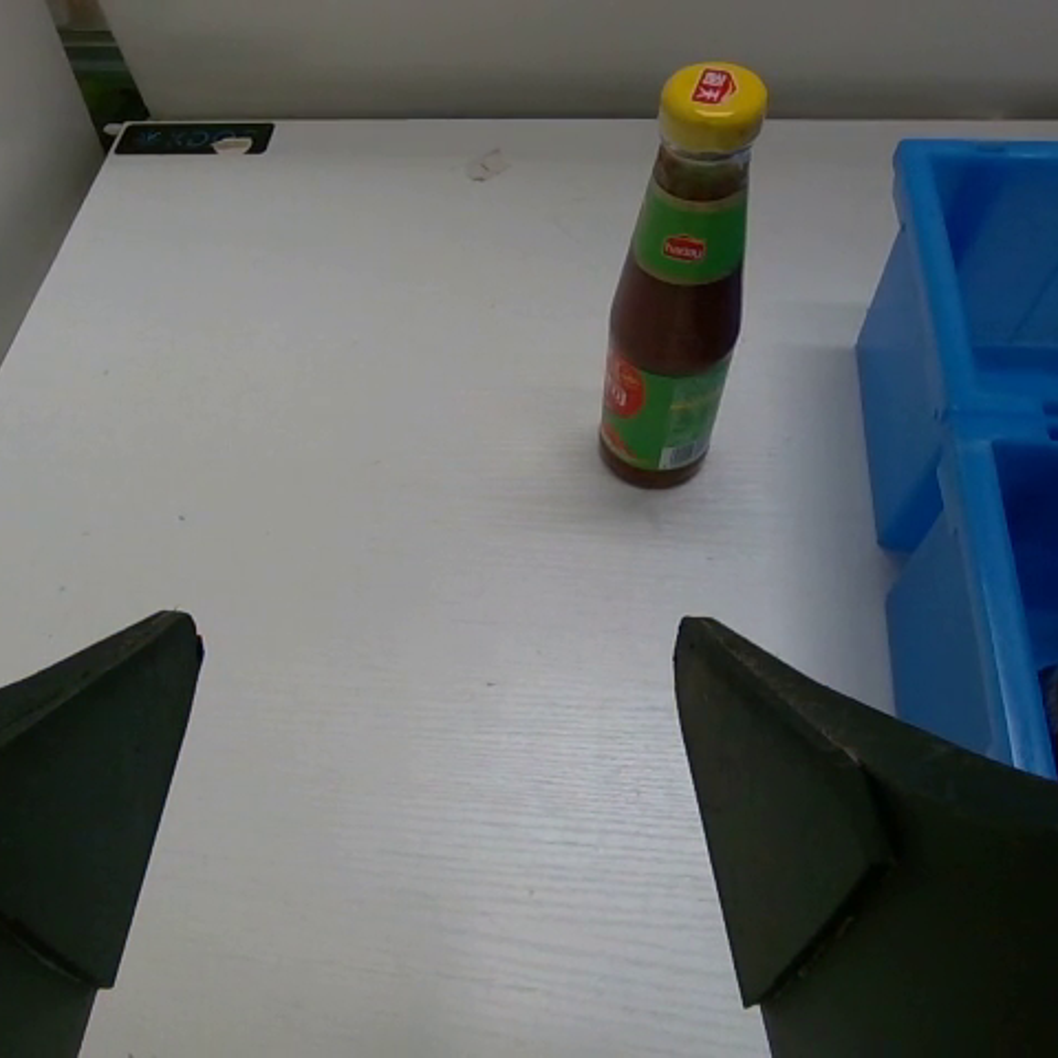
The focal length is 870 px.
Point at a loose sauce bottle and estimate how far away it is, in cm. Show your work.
Location: (677, 287)
Edge pixels: (624, 262), (741, 285)
Size in the image = √((741 - 624)² + (285 - 262)²) = 119 px
Real size ≈ 4.4 cm
Depth = focal length · real size / size in the image = 870 · 4.4 / 119 = 32.2 cm
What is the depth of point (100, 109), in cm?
65.5
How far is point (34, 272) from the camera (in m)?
0.586
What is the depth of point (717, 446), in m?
0.429
